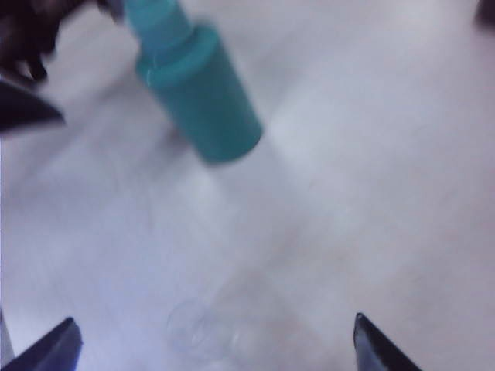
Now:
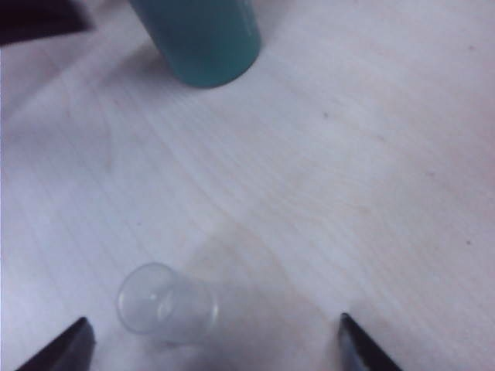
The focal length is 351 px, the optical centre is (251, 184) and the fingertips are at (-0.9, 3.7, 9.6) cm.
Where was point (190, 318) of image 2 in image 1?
[218, 342]
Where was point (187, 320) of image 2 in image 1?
[216, 343]
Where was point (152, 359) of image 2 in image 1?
out of view
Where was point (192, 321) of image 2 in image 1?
[219, 344]
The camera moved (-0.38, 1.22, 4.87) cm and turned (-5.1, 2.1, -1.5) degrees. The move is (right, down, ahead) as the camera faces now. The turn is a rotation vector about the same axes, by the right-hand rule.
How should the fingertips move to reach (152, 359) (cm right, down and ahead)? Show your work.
Same point in image 1: out of view, so can't triangulate
Depth by eye ≈ 11.7 cm
Right of the camera = (x - centre x) * depth / focal length = (152 - 251) * 11.7 / 351 = -3.3 cm
Down from the camera = (y - centre y) * depth / focal length = (359 - 184) * 11.7 / 351 = 5.8 cm
Offset = (right, down, depth) - fingertips = (-3.3, 5.8, 11.7) - (-0.9, 3.7, 9.6) = (-2.4, 2.1, 2.1) cm
Between the fingers? no
